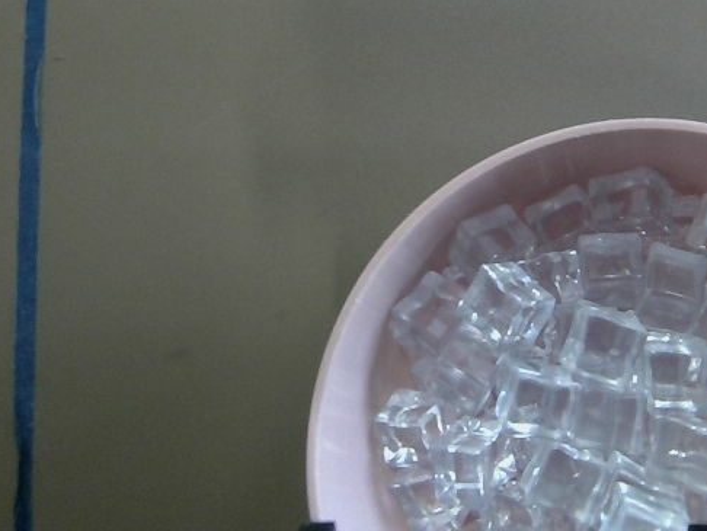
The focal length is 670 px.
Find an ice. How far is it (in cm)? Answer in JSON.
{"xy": [610, 255], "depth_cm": 24.5}
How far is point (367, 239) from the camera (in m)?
0.301
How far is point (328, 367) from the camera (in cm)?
19.8
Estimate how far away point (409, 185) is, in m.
0.302
